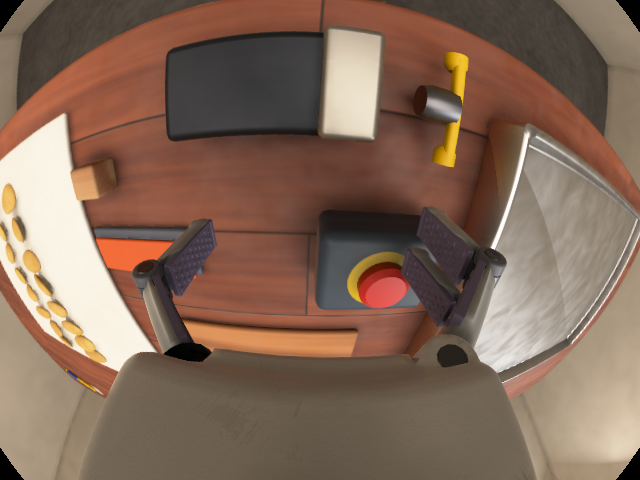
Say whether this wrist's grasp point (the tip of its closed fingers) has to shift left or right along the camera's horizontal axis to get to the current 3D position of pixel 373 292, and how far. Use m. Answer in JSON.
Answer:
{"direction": "right", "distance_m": 0.037}

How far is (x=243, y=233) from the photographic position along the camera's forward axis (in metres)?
0.183

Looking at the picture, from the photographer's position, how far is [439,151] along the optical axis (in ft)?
0.410

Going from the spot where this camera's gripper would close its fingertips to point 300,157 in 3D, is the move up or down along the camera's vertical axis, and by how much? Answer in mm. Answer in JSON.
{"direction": "up", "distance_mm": 55}

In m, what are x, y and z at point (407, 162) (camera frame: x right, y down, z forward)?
(0.066, -0.058, 0.157)

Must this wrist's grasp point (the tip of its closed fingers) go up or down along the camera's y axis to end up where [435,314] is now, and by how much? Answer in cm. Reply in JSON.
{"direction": "down", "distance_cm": 4.0}

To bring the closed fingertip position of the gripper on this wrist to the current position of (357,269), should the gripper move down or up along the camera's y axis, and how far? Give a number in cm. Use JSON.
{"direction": "down", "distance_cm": 2.2}

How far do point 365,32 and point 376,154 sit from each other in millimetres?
89

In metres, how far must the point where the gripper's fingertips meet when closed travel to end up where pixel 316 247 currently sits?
0.044

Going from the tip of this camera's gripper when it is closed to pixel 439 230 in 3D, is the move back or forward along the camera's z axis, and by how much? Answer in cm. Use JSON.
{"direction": "back", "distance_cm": 2.7}

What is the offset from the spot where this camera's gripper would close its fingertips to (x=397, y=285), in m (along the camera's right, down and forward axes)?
(0.053, 0.032, 0.010)

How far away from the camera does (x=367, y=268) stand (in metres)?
0.146

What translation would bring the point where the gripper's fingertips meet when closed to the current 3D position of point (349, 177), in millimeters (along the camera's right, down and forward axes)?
(24, -43, 32)

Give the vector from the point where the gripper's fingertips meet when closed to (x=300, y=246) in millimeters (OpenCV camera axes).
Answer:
(-13, 8, 61)

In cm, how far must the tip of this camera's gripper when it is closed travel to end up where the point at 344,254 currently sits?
2.5

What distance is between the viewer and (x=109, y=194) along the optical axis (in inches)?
6.02

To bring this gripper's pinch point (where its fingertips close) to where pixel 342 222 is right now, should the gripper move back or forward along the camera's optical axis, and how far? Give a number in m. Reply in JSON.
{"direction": "forward", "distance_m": 0.020}

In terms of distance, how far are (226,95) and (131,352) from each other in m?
0.456

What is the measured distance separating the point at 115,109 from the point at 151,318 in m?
0.184

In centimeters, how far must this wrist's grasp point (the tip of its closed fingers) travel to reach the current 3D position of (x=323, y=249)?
1.6
